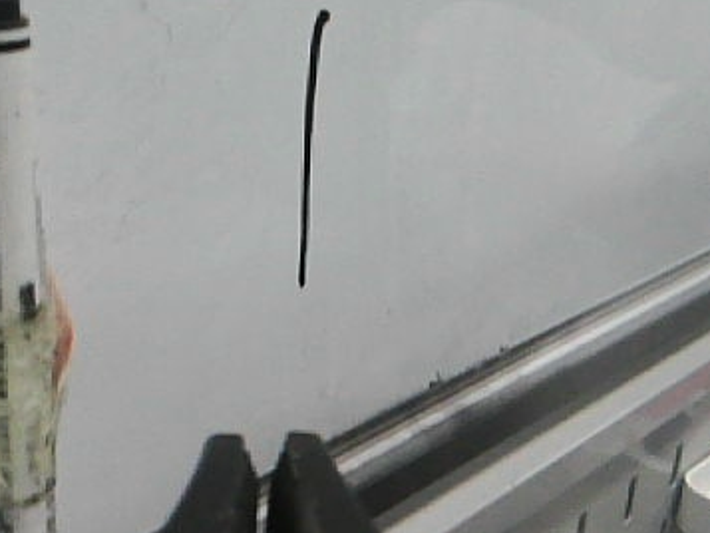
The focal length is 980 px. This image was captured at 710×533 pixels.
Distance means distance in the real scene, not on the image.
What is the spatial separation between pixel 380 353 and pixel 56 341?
0.415ft

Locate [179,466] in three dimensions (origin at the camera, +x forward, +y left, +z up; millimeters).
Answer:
(246, 44, -50)

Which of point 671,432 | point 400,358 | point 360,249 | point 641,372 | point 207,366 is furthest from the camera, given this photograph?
point 671,432

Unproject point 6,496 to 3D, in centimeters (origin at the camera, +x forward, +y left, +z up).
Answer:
(18.2, 6.6, -4.3)

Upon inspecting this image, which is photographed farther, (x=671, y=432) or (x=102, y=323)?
(x=671, y=432)

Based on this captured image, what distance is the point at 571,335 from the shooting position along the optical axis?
368 mm

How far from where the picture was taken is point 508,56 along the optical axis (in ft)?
0.952

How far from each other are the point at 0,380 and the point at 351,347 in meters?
0.124

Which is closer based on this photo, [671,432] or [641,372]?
[641,372]

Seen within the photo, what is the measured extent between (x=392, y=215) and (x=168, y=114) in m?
0.085

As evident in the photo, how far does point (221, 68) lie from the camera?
21.6 cm

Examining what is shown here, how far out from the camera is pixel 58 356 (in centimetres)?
19.3

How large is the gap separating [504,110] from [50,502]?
0.175 meters

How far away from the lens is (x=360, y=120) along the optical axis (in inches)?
10.00

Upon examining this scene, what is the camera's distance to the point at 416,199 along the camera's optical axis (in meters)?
0.280

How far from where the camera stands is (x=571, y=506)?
43.0cm

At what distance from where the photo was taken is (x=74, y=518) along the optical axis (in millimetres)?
227

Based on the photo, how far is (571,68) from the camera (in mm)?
315

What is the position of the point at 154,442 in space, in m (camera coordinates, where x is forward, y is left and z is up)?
(0.237, 0.049, -0.043)

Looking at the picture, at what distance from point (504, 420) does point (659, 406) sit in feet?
0.374

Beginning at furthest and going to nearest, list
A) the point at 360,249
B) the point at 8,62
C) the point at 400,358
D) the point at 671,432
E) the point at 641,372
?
the point at 671,432 → the point at 641,372 → the point at 400,358 → the point at 360,249 → the point at 8,62

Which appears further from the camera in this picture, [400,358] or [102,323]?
[400,358]
